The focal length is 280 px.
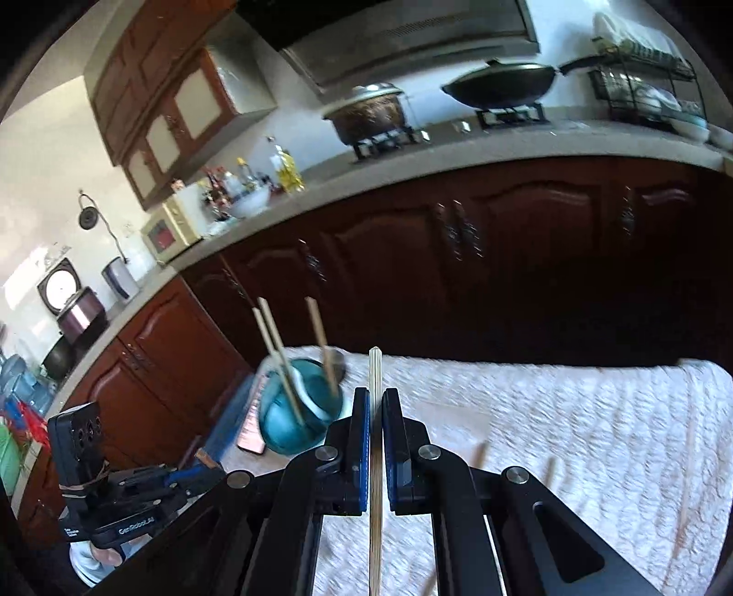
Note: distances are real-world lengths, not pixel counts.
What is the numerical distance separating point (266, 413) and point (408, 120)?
1070mm

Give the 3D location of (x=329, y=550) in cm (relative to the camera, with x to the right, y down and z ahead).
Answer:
(-4.9, 27.5, 26.4)

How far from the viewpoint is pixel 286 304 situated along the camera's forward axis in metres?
0.96

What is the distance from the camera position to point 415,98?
0.79 metres

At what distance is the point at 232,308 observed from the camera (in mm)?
1090

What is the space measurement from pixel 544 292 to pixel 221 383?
55.29 inches

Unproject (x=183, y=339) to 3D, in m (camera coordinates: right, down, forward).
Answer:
(-0.842, 0.063, 1.089)

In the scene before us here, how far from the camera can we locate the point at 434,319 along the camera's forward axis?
788 millimetres

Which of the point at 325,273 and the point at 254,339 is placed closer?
the point at 325,273

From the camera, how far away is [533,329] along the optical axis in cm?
68.7

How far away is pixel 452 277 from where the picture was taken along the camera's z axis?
26.60 inches

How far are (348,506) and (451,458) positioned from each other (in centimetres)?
3.4

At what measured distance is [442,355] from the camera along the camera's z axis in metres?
0.88

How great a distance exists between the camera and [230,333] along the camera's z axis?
1250 millimetres

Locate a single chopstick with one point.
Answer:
(374, 458)

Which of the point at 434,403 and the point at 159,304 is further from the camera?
the point at 159,304

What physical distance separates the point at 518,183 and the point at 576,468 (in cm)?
51.0

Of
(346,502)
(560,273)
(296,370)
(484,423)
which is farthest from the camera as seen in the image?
(560,273)
